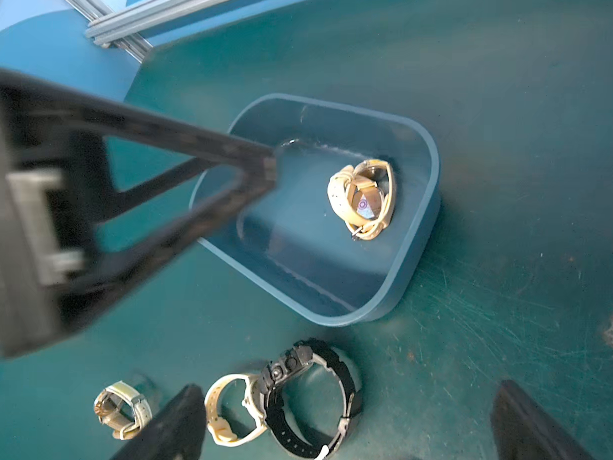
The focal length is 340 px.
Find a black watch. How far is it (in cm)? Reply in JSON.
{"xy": [311, 351], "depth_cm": 26.6}
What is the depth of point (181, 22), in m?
0.651
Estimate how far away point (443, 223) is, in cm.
29.7
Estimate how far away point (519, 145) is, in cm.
29.3
